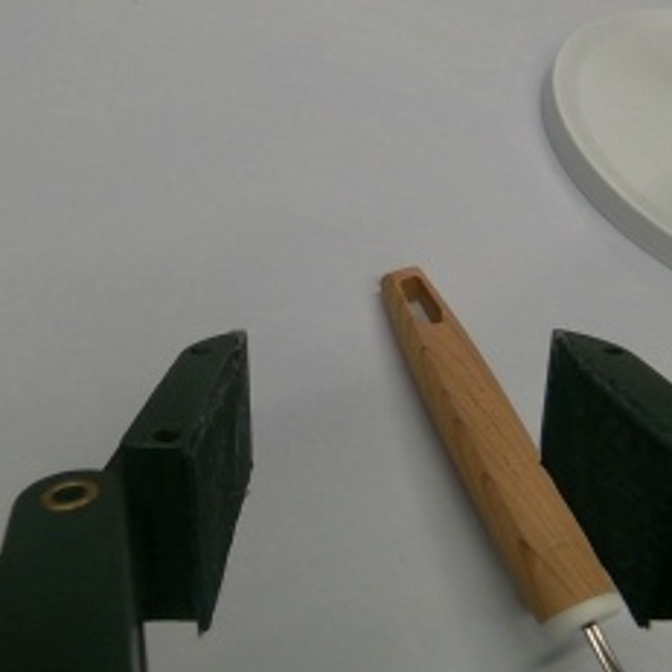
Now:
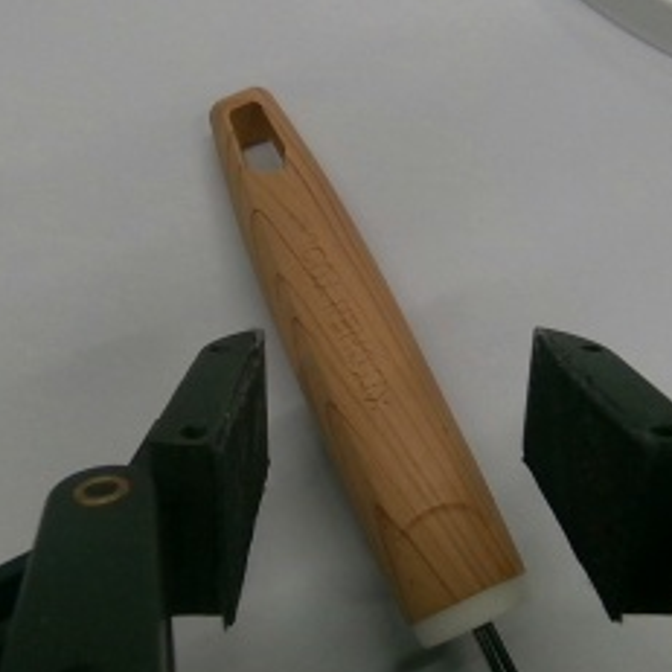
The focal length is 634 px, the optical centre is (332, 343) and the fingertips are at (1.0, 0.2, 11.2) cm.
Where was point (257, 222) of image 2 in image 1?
[425, 356]
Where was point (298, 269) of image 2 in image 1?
[458, 387]
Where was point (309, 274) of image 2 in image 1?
[467, 392]
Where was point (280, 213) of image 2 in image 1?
[442, 350]
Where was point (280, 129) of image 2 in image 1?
[436, 296]
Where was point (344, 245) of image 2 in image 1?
[487, 377]
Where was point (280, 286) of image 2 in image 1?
[445, 397]
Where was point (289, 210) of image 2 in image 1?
[448, 349]
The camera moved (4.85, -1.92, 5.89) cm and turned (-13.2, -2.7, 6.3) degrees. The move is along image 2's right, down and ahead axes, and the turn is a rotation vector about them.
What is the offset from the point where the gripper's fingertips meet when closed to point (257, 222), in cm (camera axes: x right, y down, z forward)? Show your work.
Same point in image 1: (425, 356)
Lens distortion: small
Without the rotation = (425, 356) rotated by (13.2, 2.7, -6.3) degrees = (451, 195)
Parallax in x = 451 − 257 = 194 px
Pixels from centre = 451 − 332 = 119 px
Depth = (focal length × move right − pixels from centre × move ahead) / parallax = (634 × 4.85 − 119 × 5.89) / 194 = (3074.9 − 700.91) / 194 = 2373.99 / 194 = 12.2 cm
Right of the camera = (x − centre x) × depth / focal length = (257 − 332) × 12.2 / 634 = -1.4 cm
Down from the camera = (y − centre y) × depth / focal length = (222 − 343) × 12.2 / 634 = -2.3 cm
From the fingertips = (right, down, depth) − fingertips = (-1.4, -2.3, 12.2) − (1.0, 0.2, 11.2) = (-2.4, -2.5, 1.0) cm
Between the fingers? no
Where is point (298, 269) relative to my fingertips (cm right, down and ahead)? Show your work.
Same point in image 1: (458, 387)
Lens distortion: small
Without the rotation = (458, 387) rotated by (13.2, 2.7, -6.3) degrees = (487, 224)
Parallax in x = 487 − 298 = 189 px
Pixels from centre = 487 − 332 = 155 px
Depth = (focal length × move right − pixels from centre × move ahead) / parallax = (634 × 4.85 − 155 × 5.89) / 189 = (3074.9 − 912.95) / 189 = 2161.95 / 189 = 11.4 cm
Right of the camera = (x − centre x) × depth / focal length = (298 − 332) × 11.4 / 634 = -0.6 cm
Down from the camera = (y − centre y) × depth / focal length = (269 − 343) × 11.4 / 634 = -1.3 cm
From the fingertips = (right, down, depth) − fingertips = (-0.6, -1.3, 11.4) − (1.0, 0.2, 11.2) = (-1.6, -1.5, 0.2) cm
Between the fingers? maybe
